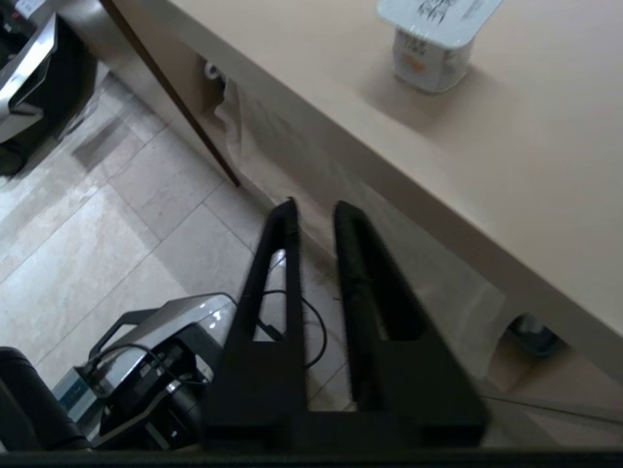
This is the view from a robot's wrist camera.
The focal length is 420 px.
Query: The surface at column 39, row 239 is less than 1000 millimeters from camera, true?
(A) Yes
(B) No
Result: (B)
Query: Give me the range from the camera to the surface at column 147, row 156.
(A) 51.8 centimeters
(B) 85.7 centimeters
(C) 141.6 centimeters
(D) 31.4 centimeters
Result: (C)
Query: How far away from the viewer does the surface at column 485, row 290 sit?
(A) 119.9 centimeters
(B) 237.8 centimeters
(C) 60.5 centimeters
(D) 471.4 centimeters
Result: (C)
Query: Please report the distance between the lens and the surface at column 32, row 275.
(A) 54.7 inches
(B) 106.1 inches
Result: (A)
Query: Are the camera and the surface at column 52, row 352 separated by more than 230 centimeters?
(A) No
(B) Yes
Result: (A)
